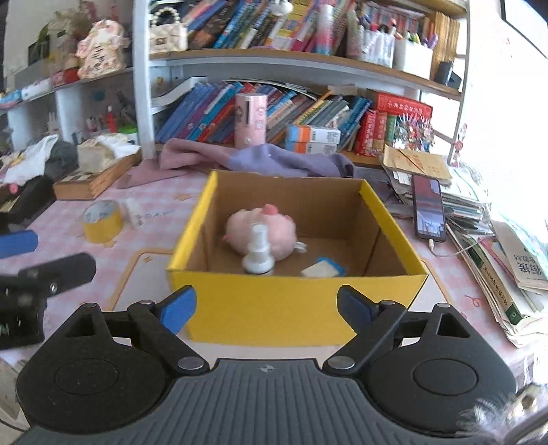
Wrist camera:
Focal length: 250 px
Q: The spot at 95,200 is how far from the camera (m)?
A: 0.532 meters
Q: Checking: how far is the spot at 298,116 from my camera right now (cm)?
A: 70.2 centimeters
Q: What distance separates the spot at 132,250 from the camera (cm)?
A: 39.9 centimeters
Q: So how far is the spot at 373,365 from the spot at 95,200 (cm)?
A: 66.2 centimeters
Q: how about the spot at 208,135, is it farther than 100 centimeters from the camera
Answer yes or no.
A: No
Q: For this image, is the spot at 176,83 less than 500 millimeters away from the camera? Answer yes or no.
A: No
